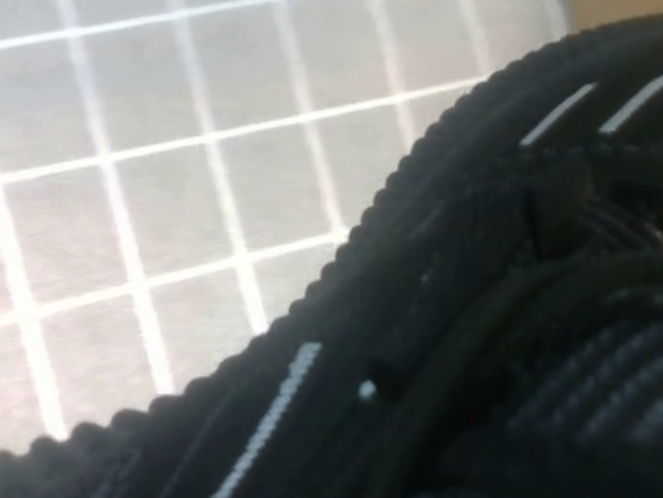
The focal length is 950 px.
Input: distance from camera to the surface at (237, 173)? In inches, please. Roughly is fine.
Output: 14 in or so.
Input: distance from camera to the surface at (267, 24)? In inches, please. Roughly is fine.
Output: 15 in or so.
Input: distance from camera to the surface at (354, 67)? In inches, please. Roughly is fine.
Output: 15 in or so.
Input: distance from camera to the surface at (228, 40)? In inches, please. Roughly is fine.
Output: 15 in or so.
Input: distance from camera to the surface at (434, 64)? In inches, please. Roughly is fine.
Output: 16 in or so.
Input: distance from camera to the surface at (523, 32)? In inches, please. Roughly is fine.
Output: 16 in or so.
